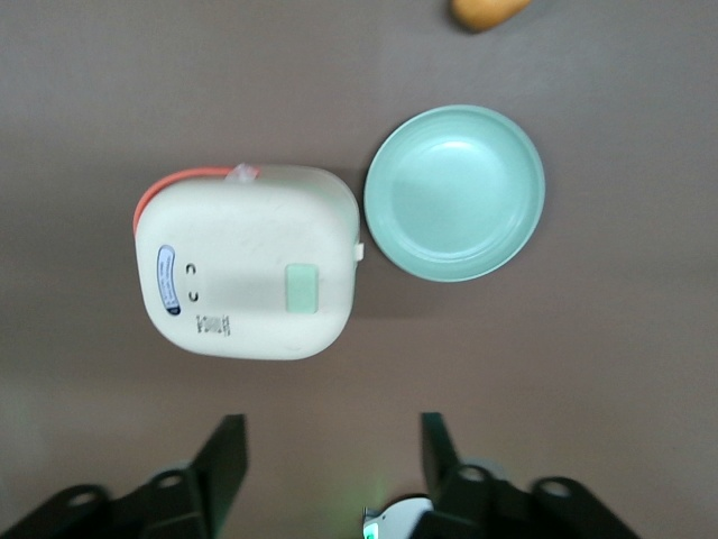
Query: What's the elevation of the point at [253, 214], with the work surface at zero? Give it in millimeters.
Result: About 183 millimeters.
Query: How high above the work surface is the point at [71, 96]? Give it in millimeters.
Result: About 0 millimeters.
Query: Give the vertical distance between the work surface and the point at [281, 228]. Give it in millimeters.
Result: About 185 millimeters.
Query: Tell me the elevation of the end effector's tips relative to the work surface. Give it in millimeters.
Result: About 390 millimeters.
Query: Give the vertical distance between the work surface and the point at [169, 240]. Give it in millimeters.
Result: About 187 millimeters.
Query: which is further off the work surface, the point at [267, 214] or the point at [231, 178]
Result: The point at [267, 214].
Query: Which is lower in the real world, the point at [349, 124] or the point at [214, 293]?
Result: The point at [349, 124].
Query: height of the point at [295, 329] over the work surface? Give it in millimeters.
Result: About 184 millimeters.
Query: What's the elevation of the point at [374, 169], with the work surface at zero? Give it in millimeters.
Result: About 20 millimeters.
